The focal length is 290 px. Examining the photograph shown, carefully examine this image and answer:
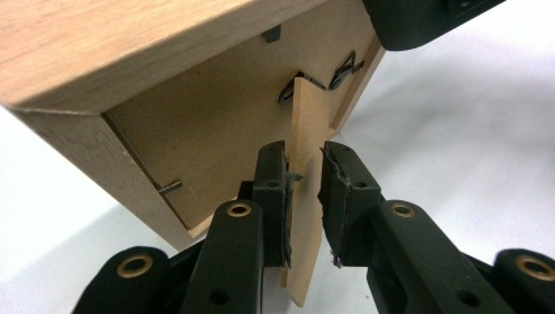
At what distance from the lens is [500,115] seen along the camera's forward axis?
0.640 feet

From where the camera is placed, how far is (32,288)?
0.446 feet

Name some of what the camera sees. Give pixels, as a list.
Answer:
- thin fibreboard stand leg (305, 174)

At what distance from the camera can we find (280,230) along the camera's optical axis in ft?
0.239

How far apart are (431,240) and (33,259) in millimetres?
182

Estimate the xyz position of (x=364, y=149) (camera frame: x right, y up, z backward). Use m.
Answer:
(0.055, 0.005, -0.180)

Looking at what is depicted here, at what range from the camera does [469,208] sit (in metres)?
0.154

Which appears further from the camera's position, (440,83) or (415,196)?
(440,83)

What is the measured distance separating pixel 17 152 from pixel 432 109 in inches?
11.15

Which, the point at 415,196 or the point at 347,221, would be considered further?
the point at 415,196

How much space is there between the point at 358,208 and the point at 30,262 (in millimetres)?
168

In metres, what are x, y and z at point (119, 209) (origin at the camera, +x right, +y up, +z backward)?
(-0.089, -0.030, -0.160)

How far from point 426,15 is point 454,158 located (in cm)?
12.2

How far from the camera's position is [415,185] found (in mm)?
164

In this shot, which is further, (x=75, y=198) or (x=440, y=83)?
(x=440, y=83)

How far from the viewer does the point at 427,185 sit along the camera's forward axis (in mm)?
164

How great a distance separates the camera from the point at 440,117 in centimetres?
19.5

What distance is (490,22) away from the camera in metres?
0.265
